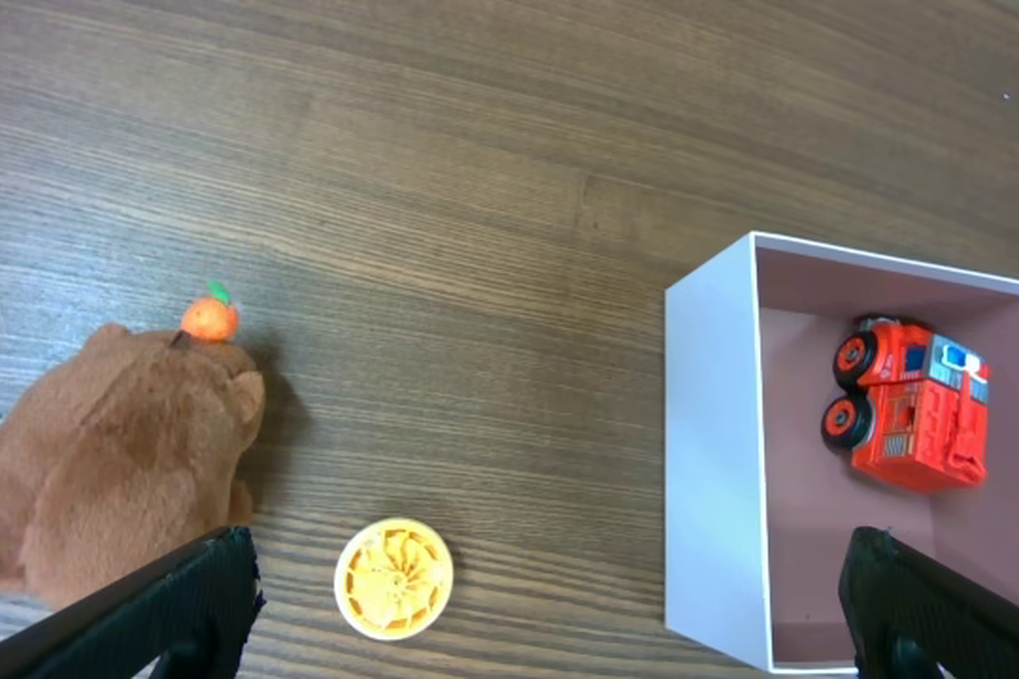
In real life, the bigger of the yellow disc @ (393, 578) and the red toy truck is the red toy truck.
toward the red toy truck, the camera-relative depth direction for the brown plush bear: farther
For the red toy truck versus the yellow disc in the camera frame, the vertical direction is up.
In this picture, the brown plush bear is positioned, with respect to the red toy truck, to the left.
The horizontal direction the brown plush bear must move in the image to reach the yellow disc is right.
